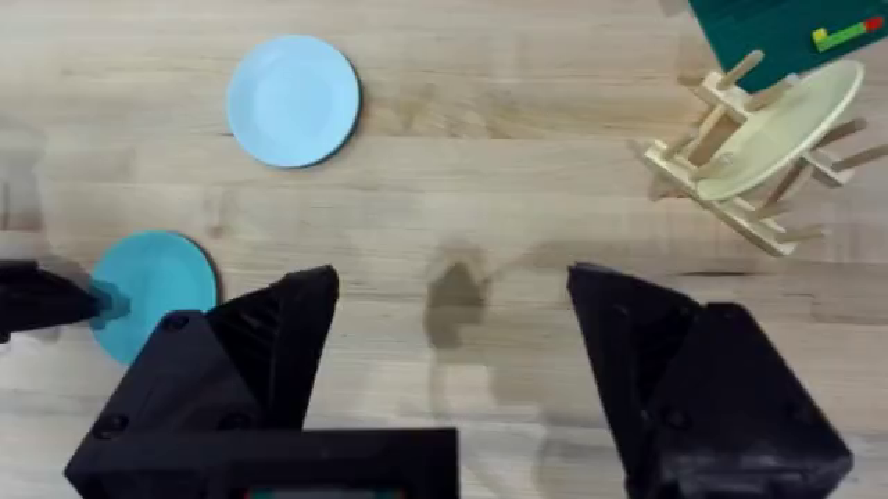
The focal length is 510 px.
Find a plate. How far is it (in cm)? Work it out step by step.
Location: (294, 89)
Edge pixels: (294, 36), (294, 167)
Size in the image = 167 - 36 = 131 px
Real size ≈ 11.3 cm
Distance = focal length × real size / size in the image = 510 × 11.3 / 131 = 44.0 cm
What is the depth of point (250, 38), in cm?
44.4
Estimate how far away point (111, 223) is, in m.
0.442
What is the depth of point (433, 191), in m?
0.415
